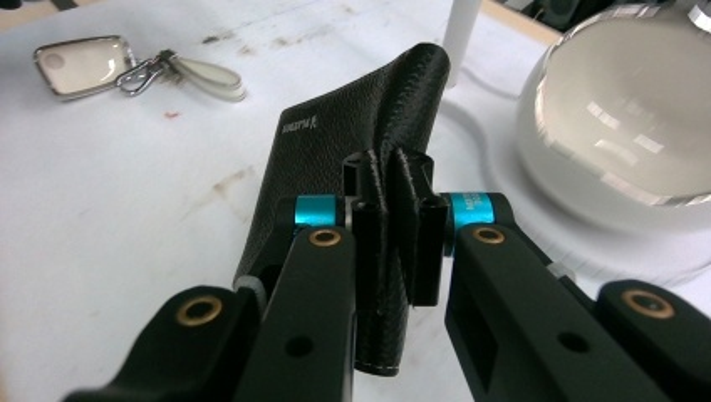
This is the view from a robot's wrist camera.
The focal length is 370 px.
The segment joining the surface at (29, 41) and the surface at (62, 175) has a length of 20 centimeters.
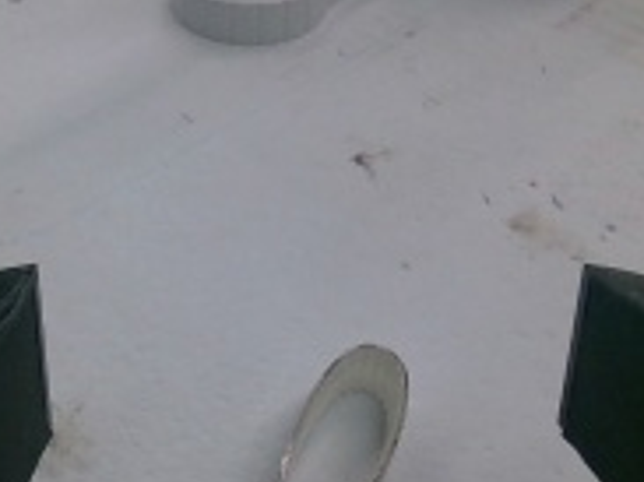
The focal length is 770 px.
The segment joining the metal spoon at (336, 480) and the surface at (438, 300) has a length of 6 centimeters.
